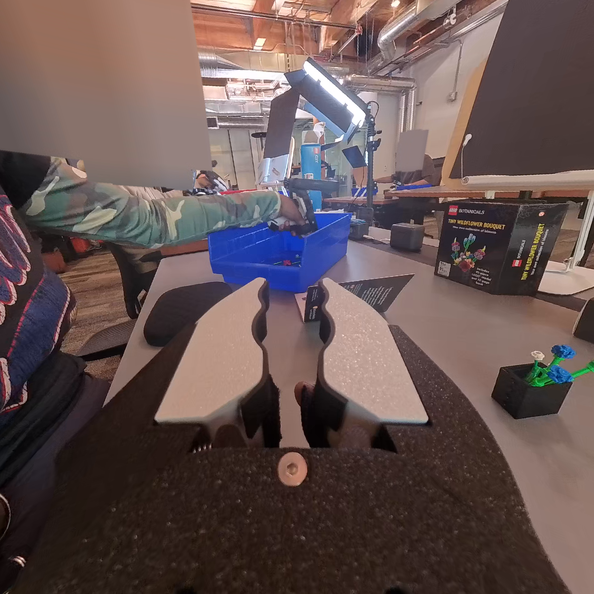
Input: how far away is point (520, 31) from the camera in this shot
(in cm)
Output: 41.3 cm
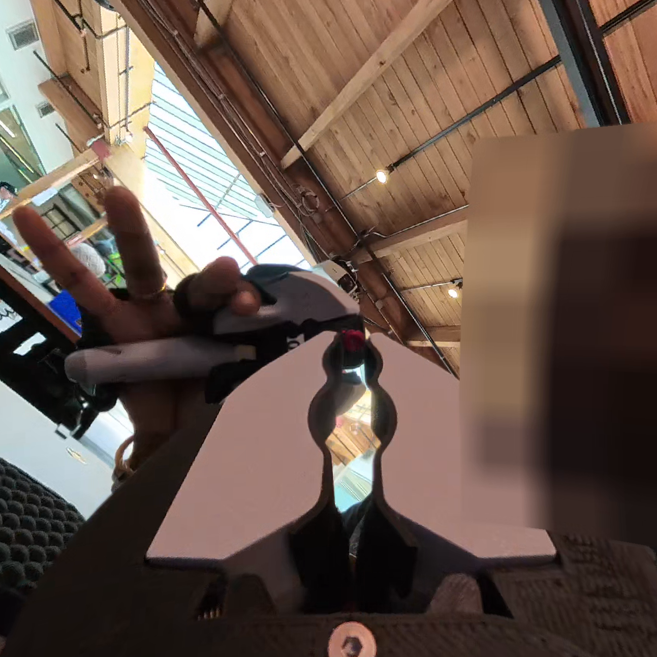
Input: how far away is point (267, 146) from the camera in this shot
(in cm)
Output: 453.0 cm
